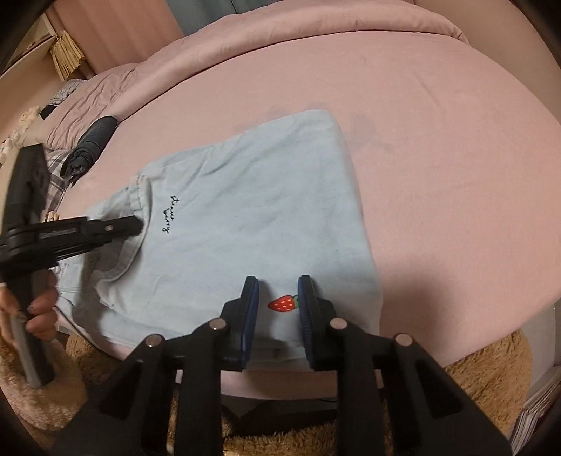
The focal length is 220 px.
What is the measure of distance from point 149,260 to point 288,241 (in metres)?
0.122

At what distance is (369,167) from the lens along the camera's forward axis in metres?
0.149

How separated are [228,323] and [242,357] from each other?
17 mm

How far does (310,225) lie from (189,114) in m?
0.310

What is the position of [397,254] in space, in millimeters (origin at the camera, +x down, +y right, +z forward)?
(14, 70, 116)

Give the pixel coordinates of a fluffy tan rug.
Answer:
(491,368)

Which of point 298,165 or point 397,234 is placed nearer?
point 397,234

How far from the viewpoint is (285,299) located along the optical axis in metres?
0.117

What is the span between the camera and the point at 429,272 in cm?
10.4

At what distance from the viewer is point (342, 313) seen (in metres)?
0.105

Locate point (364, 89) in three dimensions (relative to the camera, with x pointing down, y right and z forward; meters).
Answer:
(-0.168, 0.099, 0.203)

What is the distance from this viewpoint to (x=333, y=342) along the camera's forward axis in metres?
0.068

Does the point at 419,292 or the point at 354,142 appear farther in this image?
the point at 354,142

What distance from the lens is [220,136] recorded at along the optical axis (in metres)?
0.227

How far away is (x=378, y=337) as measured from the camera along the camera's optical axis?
0.069 metres

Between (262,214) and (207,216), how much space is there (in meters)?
0.046

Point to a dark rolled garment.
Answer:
(91, 147)

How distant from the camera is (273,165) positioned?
0.158 meters

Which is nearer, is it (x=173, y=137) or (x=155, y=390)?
(x=155, y=390)

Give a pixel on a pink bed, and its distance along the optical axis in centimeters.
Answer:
(438, 147), 14.0 centimeters
